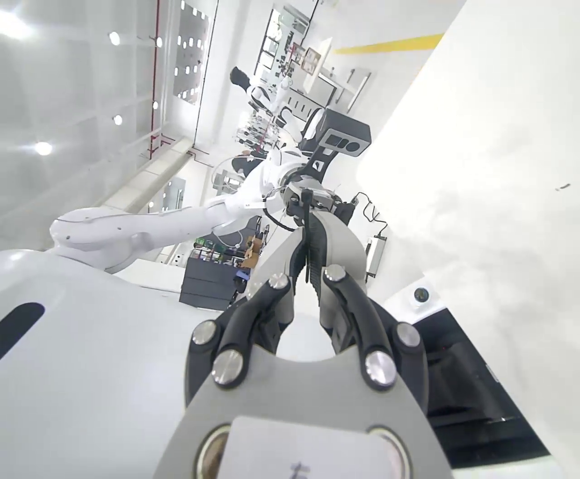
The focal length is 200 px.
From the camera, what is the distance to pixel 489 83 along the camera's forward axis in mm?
373

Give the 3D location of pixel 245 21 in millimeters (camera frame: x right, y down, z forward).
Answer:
(-1660, -5423, 5434)

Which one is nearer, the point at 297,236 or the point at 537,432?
the point at 297,236

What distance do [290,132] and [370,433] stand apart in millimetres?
3286

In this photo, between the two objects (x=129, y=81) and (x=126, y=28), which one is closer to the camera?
(x=126, y=28)

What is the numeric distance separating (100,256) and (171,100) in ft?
26.715

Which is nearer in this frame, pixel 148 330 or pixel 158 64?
pixel 148 330

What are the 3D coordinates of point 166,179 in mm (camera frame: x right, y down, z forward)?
(-4284, -1349, 6099)

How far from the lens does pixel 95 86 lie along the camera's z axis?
14.393 feet

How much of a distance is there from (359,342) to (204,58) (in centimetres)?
815.6

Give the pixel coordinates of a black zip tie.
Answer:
(306,213)

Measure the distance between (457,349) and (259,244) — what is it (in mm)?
4537

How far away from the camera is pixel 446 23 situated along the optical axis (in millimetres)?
1529

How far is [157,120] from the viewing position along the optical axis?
21.037ft

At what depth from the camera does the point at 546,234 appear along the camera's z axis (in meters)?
0.249

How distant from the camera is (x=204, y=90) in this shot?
6.223 m

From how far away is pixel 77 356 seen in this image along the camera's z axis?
234 millimetres

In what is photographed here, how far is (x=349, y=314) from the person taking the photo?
7.4 centimetres
